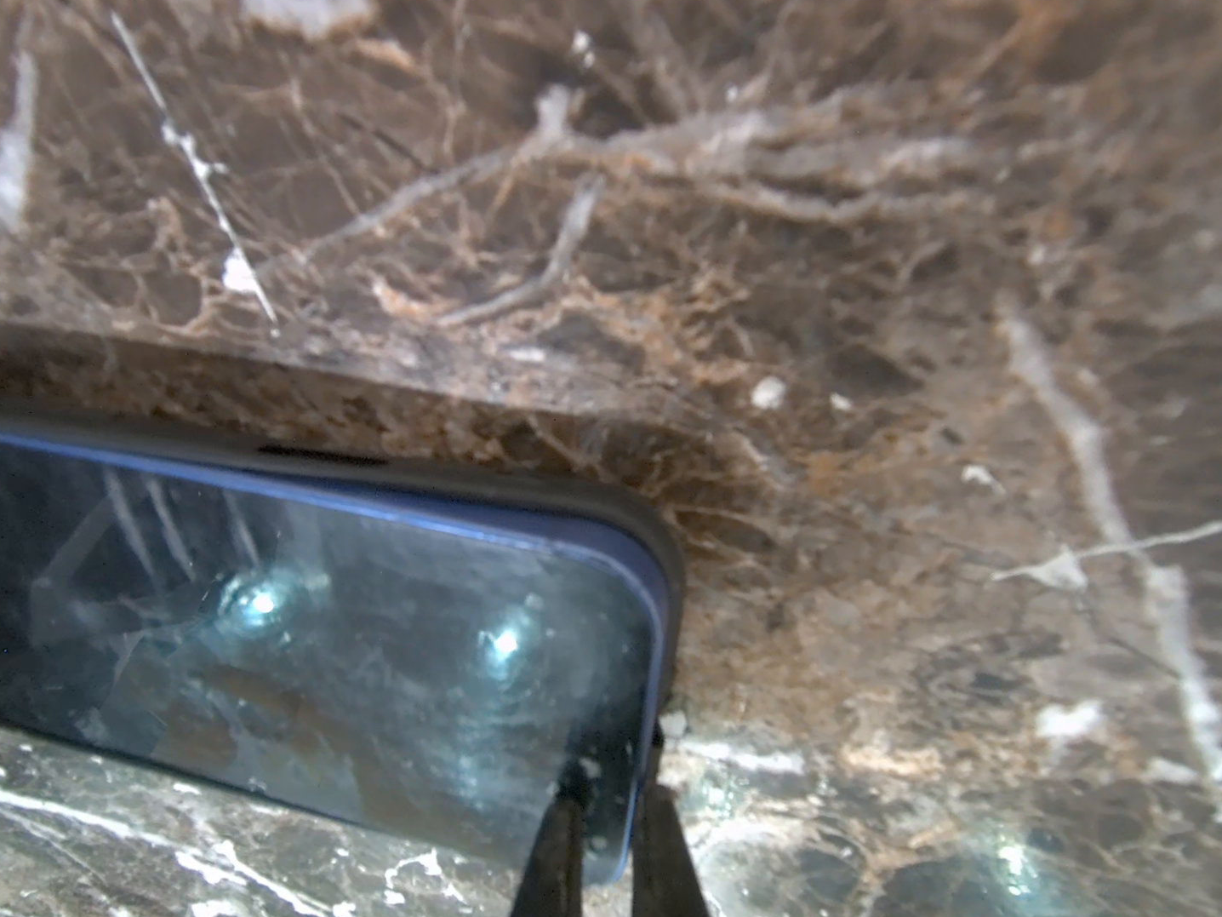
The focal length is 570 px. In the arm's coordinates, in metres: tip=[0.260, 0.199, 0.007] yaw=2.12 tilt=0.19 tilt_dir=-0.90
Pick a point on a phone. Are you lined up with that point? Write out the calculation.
Phone: pixel (360, 638)
Going straight down, the gripper lands at: (603, 804)
Gap right in the picture ≈ -0.039 m
Gap up in the picture ≈ 0.028 m
Picture right, in the arm's axes = (cos(yaw), sin(yaw)) = (cos(2.12), sin(2.12)) = (-0.522, 0.853)
Picture up, in the arm's axes = (-sin(yaw), cos(yaw)) = (-0.853, -0.522)
Move = gap right × picture right + gap up × picture up = -0.039 × (-0.522, 0.853) + 0.028 × (-0.853, -0.522) = (-0.004, -0.048) m
New position = tip + move = (0.260, 0.199) + (-0.004, -0.048) = (0.256, 0.151) m
Length of the move = √((-0.004)² + (-0.048)²) = 0.048 m
Lined up (within 0.02 m)? 0.048 ≥ 0.02, so no
